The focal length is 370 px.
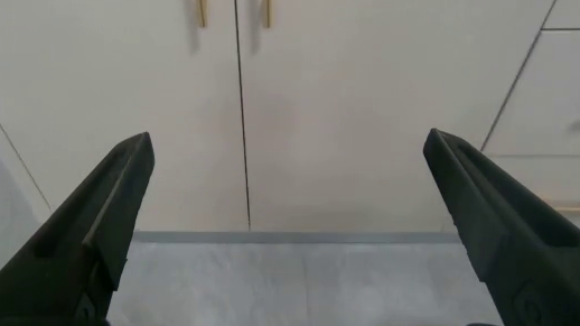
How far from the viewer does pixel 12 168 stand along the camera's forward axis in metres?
0.610

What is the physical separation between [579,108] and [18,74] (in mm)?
827

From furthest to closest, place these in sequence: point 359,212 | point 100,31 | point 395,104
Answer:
point 359,212 > point 395,104 > point 100,31

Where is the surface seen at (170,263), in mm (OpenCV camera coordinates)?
(-269, 226, 805)

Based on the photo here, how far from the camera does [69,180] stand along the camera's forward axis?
639 millimetres

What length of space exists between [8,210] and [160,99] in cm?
36.6

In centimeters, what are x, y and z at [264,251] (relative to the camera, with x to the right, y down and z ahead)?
(-5.9, 20.3, 83.9)

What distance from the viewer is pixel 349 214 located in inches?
28.83

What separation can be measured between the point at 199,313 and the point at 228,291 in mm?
72

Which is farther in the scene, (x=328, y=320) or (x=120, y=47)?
(x=328, y=320)

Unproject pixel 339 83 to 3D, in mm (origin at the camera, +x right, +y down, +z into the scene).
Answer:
(69, -113, 525)

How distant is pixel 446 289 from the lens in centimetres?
79.6

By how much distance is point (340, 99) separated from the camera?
0.543 m

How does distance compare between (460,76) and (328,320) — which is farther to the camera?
(328,320)

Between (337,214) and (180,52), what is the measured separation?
427 millimetres

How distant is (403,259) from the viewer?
0.840m

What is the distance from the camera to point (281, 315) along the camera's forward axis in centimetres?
74.0

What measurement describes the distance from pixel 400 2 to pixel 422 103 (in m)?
0.161

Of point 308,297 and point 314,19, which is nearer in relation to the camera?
point 314,19

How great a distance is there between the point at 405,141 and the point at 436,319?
39.0 centimetres

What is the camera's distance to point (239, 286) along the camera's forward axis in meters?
0.779

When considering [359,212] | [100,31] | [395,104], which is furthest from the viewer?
[359,212]

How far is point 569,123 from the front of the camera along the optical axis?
59.6 cm
